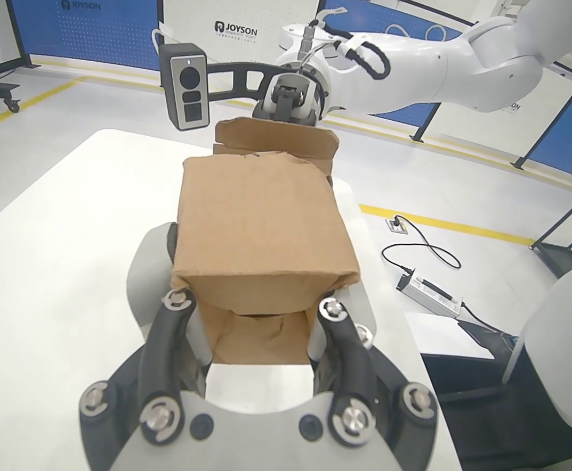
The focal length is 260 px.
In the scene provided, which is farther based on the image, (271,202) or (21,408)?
(21,408)

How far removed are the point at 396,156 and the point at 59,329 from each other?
2.92m

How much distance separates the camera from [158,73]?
101.34 inches

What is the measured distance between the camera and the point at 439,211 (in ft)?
6.65

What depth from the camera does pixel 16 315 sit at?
0.719ft

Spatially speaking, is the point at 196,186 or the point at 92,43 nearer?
the point at 196,186

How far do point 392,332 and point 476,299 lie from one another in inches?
54.38

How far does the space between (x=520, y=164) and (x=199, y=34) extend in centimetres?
416.4

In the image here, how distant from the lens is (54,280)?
26.1 centimetres

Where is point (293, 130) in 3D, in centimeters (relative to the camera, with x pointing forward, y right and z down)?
(15.6, 0.5, -6.3)

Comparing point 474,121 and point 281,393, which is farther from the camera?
point 474,121

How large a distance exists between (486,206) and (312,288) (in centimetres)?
280.0

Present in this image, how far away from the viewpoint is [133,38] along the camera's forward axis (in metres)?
2.34

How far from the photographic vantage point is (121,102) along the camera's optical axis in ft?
7.01

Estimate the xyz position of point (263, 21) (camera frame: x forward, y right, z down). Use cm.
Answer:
(235.0, -20.6, -198.0)

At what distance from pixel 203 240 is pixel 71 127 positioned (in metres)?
2.28

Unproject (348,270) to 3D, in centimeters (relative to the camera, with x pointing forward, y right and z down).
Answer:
(9.8, 2.3, 1.3)

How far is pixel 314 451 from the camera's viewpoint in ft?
0.17

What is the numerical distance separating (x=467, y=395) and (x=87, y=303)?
31.53 inches

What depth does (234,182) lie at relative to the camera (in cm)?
11.9

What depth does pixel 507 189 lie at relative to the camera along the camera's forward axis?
8.919 feet

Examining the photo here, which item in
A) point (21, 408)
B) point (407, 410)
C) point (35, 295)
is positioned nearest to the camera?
point (407, 410)

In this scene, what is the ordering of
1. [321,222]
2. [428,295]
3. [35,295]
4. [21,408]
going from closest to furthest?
[321,222] < [21,408] < [35,295] < [428,295]
